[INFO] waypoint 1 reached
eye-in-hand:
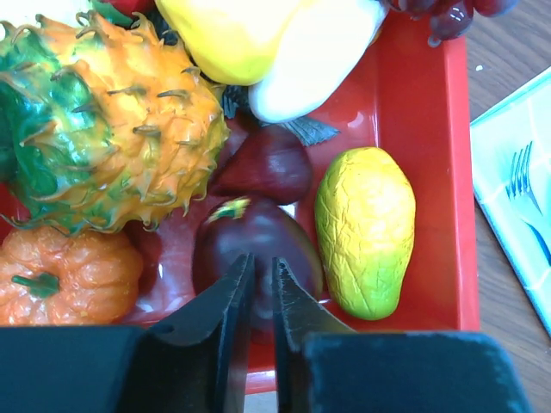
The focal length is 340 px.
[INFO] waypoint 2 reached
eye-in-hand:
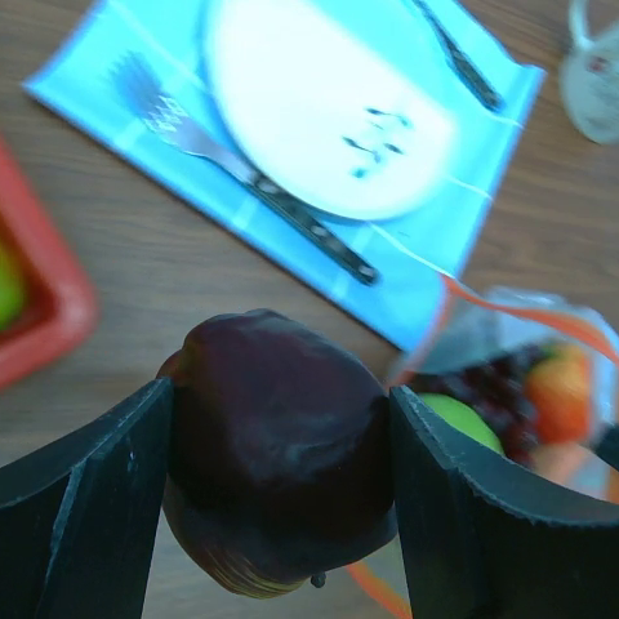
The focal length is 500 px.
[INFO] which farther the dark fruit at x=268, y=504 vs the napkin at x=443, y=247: The napkin.
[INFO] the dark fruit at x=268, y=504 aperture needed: 5.9 cm.
